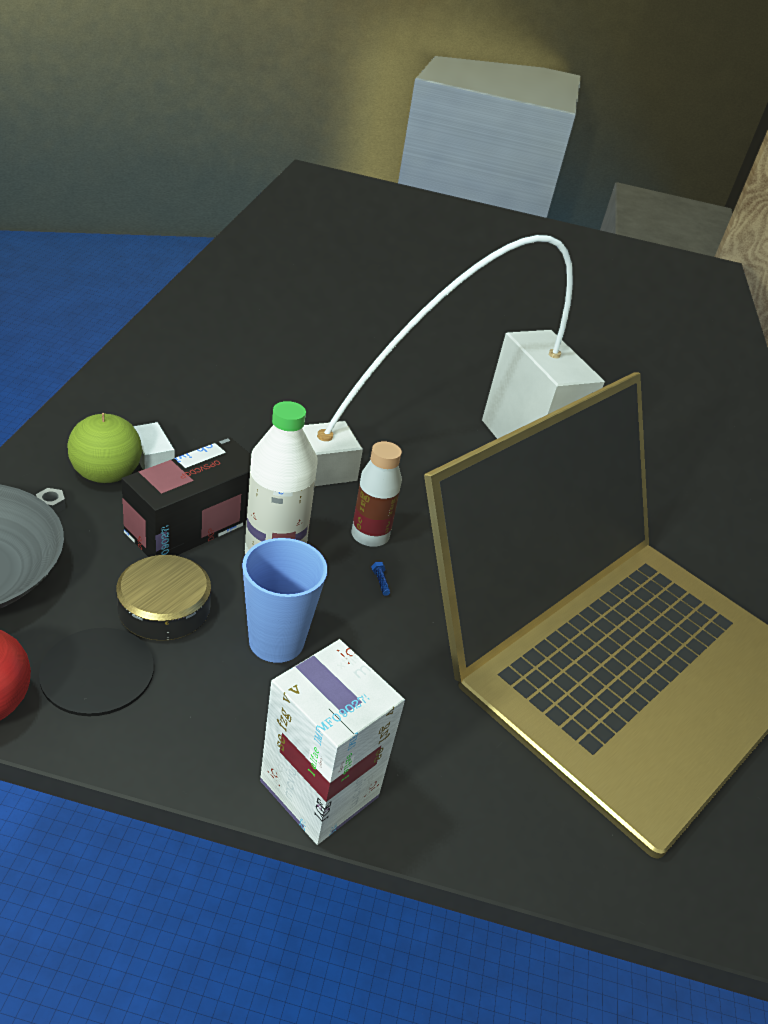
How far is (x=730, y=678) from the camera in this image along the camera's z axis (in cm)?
84.3

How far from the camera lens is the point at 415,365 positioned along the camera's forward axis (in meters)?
1.245

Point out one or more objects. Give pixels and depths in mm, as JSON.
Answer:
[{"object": "box", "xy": [328, 738], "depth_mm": 579}, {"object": "bottle", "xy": [281, 479], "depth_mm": 798}]

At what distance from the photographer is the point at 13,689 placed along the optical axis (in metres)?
0.666

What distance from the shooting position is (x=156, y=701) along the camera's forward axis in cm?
73.3

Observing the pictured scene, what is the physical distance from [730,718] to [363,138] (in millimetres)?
3109

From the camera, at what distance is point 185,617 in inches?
30.37

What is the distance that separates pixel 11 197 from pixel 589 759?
3194 millimetres

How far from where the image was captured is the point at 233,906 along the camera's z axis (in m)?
1.441

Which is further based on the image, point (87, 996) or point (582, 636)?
point (87, 996)

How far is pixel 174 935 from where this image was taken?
1.391 m

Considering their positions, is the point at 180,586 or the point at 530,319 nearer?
the point at 180,586

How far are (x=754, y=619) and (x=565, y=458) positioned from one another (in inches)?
11.18

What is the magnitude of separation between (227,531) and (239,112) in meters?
2.772

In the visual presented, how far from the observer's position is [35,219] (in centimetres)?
324.1

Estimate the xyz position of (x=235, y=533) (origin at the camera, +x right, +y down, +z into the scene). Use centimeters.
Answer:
(-15.8, 2.3, 91.0)

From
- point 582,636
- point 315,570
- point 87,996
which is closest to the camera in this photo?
point 315,570

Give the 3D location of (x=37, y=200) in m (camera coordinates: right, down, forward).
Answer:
(-1.295, -1.165, 3.199)
